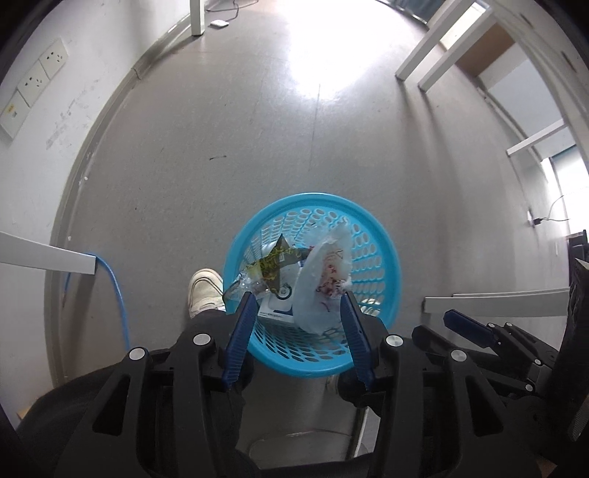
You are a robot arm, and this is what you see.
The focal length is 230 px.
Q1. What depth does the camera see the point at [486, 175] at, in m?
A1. 0.864 metres or so.

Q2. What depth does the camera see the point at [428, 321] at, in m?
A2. 0.617 metres or so.

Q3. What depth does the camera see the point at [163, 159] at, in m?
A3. 0.522 metres or so.

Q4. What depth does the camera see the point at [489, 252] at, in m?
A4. 0.757 metres or so.

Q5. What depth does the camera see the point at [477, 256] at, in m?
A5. 0.728 metres or so.

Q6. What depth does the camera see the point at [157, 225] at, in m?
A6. 0.492 metres or so.

